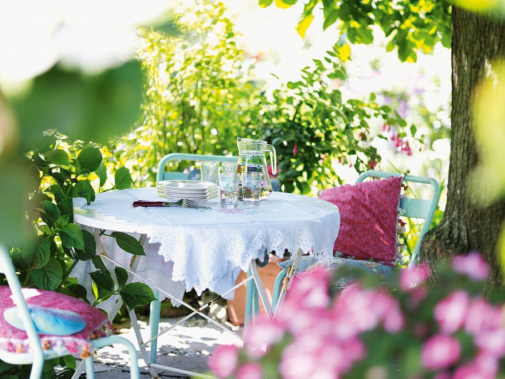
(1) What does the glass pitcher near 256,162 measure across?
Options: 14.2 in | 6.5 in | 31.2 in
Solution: 6.5 in
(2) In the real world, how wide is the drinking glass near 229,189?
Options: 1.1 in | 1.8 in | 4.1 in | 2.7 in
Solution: 2.7 in
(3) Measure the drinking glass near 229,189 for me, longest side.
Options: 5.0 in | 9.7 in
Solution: 5.0 in
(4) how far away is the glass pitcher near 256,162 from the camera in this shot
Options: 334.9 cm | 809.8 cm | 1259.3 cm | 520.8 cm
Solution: 334.9 cm
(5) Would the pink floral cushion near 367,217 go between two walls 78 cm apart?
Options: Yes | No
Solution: Yes
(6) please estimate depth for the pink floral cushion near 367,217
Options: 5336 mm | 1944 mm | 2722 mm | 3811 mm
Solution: 3811 mm
